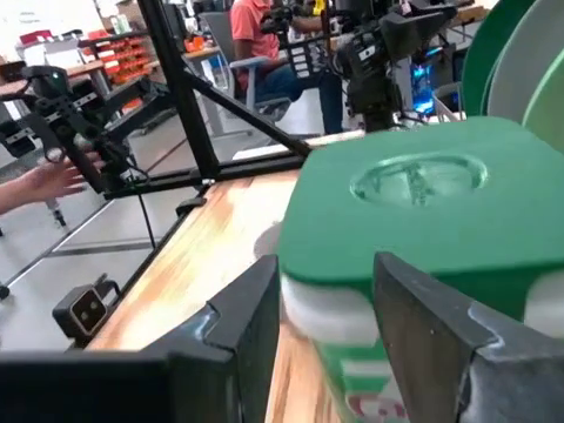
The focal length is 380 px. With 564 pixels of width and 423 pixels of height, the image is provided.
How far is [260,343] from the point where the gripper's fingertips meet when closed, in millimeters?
35

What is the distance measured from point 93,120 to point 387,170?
2.460ft

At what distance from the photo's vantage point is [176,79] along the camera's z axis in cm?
73.6

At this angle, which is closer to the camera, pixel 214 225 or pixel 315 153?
pixel 315 153

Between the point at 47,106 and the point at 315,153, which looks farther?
the point at 47,106

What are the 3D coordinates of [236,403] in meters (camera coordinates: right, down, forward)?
(-0.007, 0.031, 0.062)

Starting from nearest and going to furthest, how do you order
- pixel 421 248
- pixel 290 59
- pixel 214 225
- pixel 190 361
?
pixel 190 361 < pixel 421 248 < pixel 214 225 < pixel 290 59

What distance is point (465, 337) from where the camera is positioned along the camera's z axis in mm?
62

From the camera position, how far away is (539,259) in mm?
117

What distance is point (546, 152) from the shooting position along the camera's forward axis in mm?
174

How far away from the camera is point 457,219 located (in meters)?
0.14

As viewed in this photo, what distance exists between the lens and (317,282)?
137 millimetres

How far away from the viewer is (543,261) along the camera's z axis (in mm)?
116

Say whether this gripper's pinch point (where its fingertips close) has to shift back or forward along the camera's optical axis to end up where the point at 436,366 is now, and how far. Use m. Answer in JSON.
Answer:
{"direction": "back", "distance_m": 0.039}

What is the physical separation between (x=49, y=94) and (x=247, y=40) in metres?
1.87

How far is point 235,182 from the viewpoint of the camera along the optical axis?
0.81 meters

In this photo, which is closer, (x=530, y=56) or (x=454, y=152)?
(x=454, y=152)

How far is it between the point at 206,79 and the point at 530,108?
602mm

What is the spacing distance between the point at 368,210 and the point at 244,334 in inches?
4.47

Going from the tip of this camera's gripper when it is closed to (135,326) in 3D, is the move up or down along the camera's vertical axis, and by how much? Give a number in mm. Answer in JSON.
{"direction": "down", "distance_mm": 118}

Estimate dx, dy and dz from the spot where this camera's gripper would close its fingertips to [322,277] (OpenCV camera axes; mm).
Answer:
(2, 6, 27)

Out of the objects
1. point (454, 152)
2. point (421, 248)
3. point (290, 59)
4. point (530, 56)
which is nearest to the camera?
point (421, 248)

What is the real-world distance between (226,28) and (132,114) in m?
1.95

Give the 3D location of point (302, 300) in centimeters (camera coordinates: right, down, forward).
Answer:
(0.8, 3.4, 14.6)

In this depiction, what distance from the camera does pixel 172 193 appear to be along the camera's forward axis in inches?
34.21

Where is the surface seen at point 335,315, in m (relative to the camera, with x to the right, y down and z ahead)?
(0.020, 0.039, 0.141)

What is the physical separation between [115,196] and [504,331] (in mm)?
941
